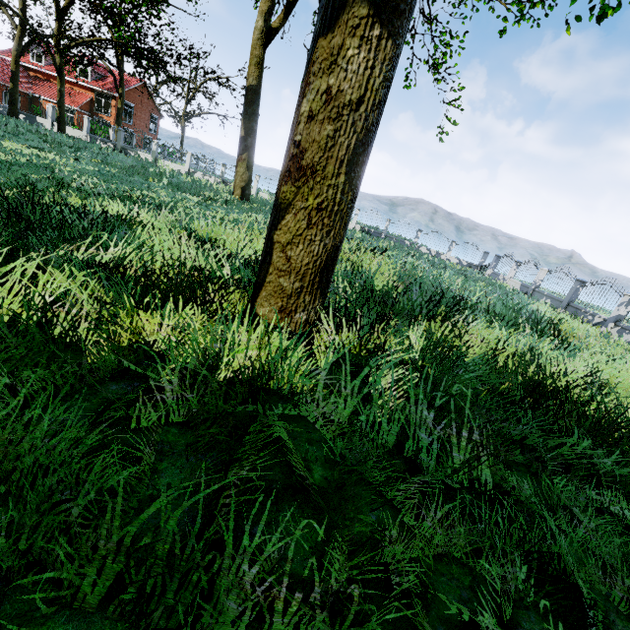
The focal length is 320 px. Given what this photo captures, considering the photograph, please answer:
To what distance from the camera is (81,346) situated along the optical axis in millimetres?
2807

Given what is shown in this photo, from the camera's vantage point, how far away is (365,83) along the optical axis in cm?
288

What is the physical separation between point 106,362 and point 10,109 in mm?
39511

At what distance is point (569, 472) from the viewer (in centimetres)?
337

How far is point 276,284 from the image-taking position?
370 centimetres

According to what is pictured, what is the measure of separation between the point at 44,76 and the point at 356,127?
5761 cm

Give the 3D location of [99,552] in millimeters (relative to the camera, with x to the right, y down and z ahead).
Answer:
(-944, 1043, 1382)

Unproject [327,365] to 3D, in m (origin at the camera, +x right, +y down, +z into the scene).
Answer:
(0.12, 0.49, 3.03)

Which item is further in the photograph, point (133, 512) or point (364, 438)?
point (364, 438)

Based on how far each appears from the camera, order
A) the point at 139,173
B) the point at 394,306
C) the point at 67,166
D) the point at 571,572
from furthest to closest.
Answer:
the point at 139,173, the point at 67,166, the point at 394,306, the point at 571,572

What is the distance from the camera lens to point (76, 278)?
401 centimetres

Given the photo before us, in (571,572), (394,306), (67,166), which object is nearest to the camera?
(571,572)

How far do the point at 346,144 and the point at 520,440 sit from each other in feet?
12.5

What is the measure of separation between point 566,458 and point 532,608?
1970 mm

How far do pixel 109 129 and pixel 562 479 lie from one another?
41476 millimetres

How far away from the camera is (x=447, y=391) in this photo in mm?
3877

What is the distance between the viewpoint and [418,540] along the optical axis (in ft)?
6.43

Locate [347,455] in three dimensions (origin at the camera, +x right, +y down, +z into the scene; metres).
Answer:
(0.26, 1.12, 2.52)

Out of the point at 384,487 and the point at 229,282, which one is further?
the point at 229,282

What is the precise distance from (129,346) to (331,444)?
2.11 metres

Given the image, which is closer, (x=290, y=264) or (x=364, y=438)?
(x=364, y=438)

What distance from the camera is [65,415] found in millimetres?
1919

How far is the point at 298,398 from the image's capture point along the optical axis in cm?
311
